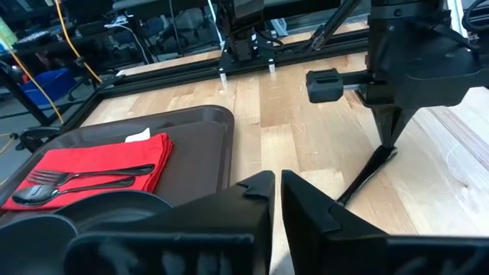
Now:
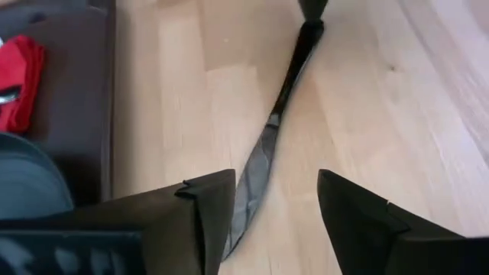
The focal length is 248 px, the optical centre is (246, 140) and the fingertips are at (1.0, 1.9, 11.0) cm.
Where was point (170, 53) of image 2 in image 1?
[270, 157]
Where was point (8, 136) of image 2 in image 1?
[142, 193]
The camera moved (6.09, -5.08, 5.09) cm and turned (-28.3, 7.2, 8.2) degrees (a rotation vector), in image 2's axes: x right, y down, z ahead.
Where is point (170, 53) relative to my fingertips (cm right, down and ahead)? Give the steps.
In image 1: (270, 157)
Lens distortion: small
Corrected for the turn = (270, 157) rotated by (28.3, -7.2, -8.2) degrees = (232, 26)
Shift in x = 232 - 170 = 62 px
Pixels from centre = 232 - 246 = -14 px
Depth = (focal length * move right - pixels from centre * move ahead) / shift = (248 * 6.09 - (-14) * 5.09) / 62 = (1510.32 - (-71.26)) / 62 = 1581.58 / 62 = 25.5 cm
Right of the camera = (x - centre x) * depth / focal length = (170 - 246) * 25.5 / 248 = -7.8 cm
Down from the camera = (y - centre y) * depth / focal length = (53 - 140) * 25.5 / 248 = -8.9 cm
From the fingertips = (right, down, depth) - fingertips = (-7.8, -8.9, 25.5) - (1.0, 1.9, 11.0) = (-8.8, -10.8, 14.5) cm
Between the fingers? no
